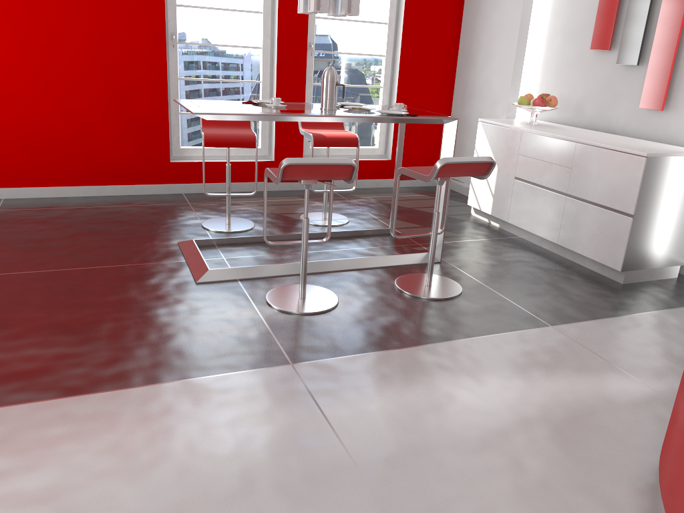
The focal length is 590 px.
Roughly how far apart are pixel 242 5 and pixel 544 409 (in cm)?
452

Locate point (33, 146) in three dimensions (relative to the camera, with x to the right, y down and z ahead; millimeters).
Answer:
(-2621, -934, 5036)

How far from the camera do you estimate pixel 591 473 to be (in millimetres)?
2103

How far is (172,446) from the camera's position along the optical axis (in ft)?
6.89

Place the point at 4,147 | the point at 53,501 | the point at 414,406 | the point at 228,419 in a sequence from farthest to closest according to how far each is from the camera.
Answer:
the point at 4,147 > the point at 414,406 > the point at 228,419 > the point at 53,501

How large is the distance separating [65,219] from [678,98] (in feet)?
15.2

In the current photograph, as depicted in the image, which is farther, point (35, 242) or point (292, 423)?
point (35, 242)

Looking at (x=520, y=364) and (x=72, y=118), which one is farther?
(x=72, y=118)

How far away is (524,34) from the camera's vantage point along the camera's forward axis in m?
5.41

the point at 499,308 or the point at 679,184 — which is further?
the point at 679,184

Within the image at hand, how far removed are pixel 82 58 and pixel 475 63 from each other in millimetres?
3693

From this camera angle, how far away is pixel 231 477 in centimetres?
197

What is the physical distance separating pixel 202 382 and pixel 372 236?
2415 mm

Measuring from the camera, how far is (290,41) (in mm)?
5571

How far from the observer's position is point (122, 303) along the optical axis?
10.5 feet

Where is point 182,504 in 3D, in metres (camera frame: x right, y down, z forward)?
(-0.50, 0.77, 1.84)

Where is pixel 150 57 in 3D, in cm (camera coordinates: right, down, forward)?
(-167, -173, 516)

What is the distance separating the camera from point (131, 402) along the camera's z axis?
2341 mm

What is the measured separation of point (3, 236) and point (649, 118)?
4.76 m

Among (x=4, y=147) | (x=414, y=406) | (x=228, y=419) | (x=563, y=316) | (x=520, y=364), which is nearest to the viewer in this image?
(x=228, y=419)

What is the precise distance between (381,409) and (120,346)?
126 cm

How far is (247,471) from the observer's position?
2003 millimetres

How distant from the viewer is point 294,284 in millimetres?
3593
